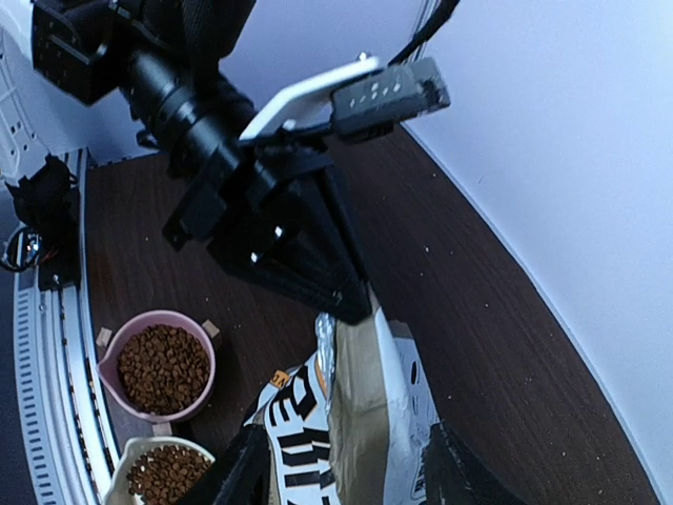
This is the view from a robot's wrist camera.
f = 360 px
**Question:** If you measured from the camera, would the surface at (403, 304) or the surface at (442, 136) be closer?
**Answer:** surface at (403, 304)

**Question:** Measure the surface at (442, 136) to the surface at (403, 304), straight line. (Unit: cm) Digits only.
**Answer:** 43.5

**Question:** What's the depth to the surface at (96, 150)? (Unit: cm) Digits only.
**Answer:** 57.1

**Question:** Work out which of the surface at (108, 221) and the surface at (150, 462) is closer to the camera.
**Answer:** surface at (150, 462)

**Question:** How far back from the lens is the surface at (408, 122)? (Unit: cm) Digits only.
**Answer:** 83.3

